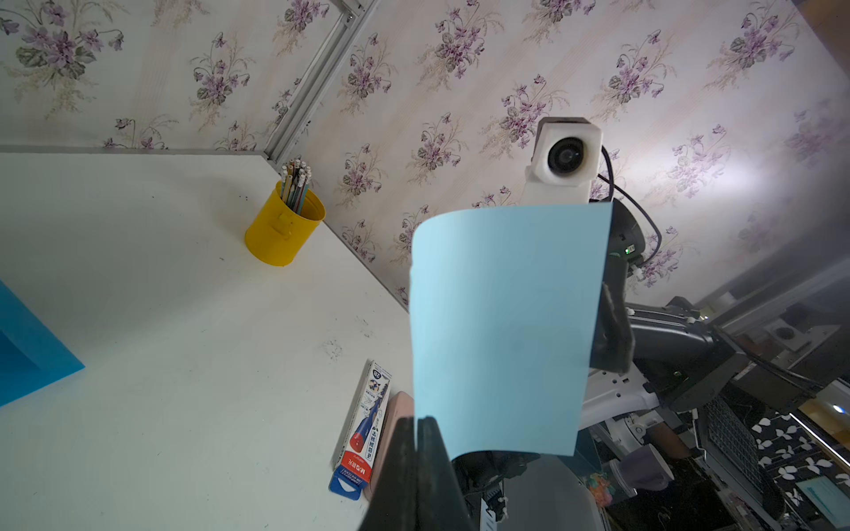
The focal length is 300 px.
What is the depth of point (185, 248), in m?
0.45
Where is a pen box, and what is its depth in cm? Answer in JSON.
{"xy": [352, 474], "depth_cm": 39.5}
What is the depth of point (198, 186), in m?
0.54
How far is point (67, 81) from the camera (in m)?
0.39
